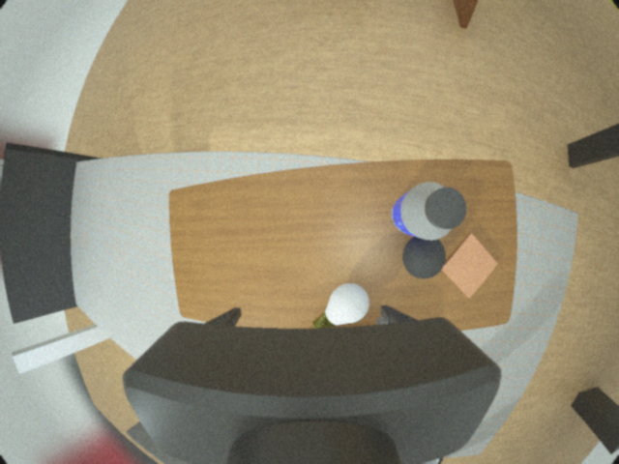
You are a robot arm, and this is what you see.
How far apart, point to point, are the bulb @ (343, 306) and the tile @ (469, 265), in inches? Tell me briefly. Looks like 7 inches.
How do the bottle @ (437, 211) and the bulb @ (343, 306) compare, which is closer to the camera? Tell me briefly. The bottle is nearer the lens.
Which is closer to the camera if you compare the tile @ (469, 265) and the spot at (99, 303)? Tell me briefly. The tile @ (469, 265) is in front.
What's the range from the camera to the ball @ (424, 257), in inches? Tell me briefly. Around 10 inches.
